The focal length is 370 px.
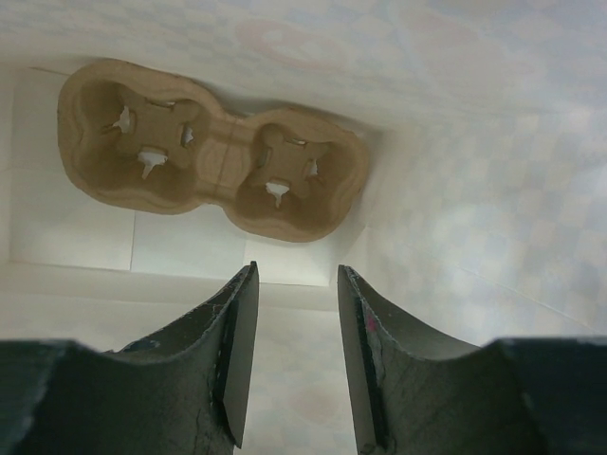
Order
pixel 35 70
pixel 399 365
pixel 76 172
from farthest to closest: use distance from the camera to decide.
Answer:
pixel 35 70
pixel 76 172
pixel 399 365

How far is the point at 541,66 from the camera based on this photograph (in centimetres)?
12.2

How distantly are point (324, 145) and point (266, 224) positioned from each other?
8.1cm

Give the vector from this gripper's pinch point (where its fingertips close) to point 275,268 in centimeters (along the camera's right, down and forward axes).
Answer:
(-2.3, 1.7, 20.1)

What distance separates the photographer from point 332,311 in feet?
0.948

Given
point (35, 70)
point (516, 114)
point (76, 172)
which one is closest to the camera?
point (516, 114)

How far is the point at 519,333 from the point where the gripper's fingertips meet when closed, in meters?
0.094

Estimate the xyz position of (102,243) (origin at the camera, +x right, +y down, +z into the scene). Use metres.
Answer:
(-0.167, 0.012, 0.309)

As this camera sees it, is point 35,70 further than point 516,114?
Yes

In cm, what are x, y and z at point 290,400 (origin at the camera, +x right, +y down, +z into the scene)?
(-0.6, 8.7, 18.7)

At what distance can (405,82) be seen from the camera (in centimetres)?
16.8

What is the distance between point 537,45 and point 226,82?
0.571 feet

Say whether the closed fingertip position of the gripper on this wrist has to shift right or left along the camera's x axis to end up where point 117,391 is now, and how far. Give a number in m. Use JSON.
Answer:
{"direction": "left", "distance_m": 0.019}

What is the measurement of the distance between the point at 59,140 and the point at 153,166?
6.6 centimetres

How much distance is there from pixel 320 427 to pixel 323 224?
0.170m

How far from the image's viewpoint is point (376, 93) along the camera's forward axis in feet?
0.631

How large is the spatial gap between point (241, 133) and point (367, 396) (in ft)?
0.704

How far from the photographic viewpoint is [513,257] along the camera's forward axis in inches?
6.31

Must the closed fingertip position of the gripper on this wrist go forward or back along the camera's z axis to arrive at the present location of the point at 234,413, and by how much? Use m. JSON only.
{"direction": "back", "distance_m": 0.054}

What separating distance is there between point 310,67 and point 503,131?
0.098 metres

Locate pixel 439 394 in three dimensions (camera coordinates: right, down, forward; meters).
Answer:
(0.018, 0.022, 0.048)

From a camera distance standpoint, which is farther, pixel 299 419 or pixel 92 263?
pixel 92 263

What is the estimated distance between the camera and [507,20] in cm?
10.3

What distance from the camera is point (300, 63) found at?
0.576 ft

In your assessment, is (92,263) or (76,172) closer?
(76,172)

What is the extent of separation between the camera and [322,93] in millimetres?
216

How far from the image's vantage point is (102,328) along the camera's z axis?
23.1 centimetres
